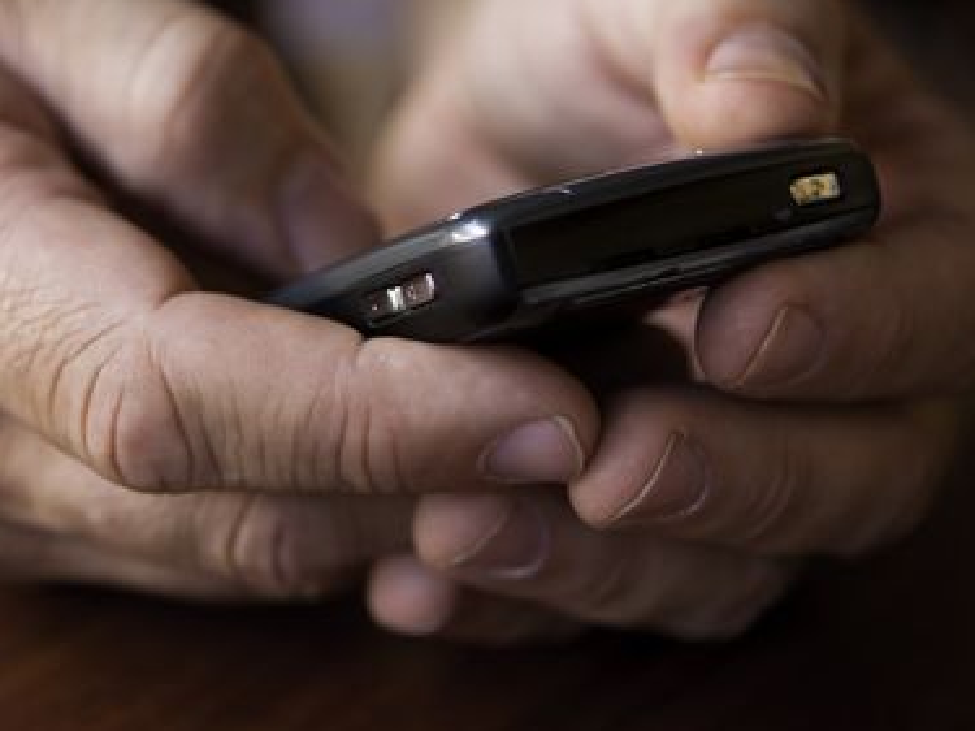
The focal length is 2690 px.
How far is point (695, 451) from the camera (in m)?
0.417
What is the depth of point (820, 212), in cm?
39.5
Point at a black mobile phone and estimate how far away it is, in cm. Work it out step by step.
Location: (596, 243)
Endpoints: (274, 300), (872, 180)
Apparent size = √((872 - 274)² + (300 - 180)²) = 610 px
Physical size ≈ 8.5 cm
Depth = focal length × physical size / apparent size = 2690 × 8.5 / 610 = 37.5 cm
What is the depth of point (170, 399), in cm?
39.7
